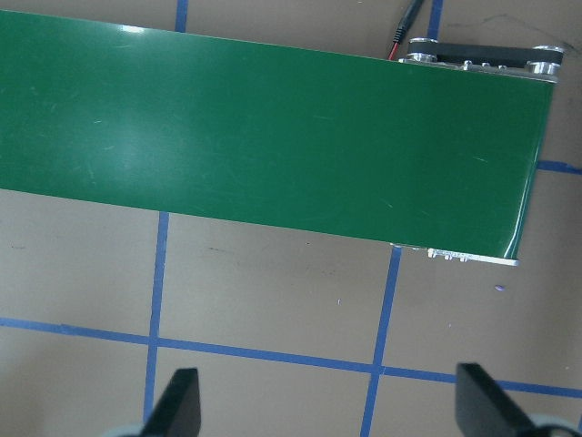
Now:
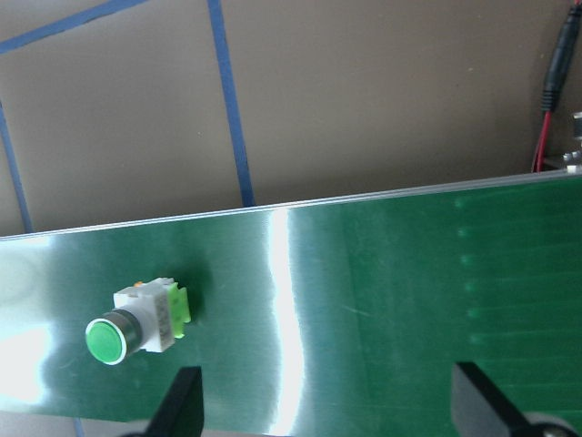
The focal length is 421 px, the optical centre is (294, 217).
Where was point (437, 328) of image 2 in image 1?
[304, 146]
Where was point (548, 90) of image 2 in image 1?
[400, 28]
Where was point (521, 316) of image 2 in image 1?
[355, 146]
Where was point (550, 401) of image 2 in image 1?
[359, 202]
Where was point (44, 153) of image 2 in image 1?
out of view
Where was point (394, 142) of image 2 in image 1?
[300, 36]
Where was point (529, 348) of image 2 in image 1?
[355, 167]
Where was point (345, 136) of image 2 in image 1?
[267, 21]
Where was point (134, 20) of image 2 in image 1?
out of view
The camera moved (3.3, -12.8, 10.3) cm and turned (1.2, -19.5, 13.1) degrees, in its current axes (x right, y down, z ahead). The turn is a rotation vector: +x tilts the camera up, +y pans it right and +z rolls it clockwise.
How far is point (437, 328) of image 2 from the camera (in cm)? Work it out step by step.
Same point in image 1: (304, 146)
Lens distortion: small
With the camera's turn undone = (304, 146) rotated by (-1.2, 19.5, -13.1) degrees = (436, 133)
Disparity in y = 133 − 328 = -195 px
Pixels from centre = 133 − 217 = -84 px
Depth = (focal length × move down − pixels from centre × move ahead) ÷ disparity = (421 × (-12.8) − (-84) × 10.3) ÷ (-195) = (-5388.8 − (-865.2)) ÷ (-195) = -4523.6 ÷ (-195) = 23.2 cm
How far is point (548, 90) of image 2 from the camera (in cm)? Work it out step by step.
Same point in image 1: (400, 28)
Lens distortion: small
With the camera's turn undone = (400, 28) rotated by (-1.2, 19.5, -13.1) degrees = (515, -26)
Disparity in y = -26 − 90 = -116 px
Pixels from centre = -26 − 217 = -243 px
Depth = (focal length × move down − pixels from centre × move ahead) ÷ disparity = (421 × (-12.8) − (-243) × 10.3) ÷ (-116) = (-5388.8 − (-2502.9)) ÷ (-116) = -2885.9 ÷ (-116) = 24.9 cm
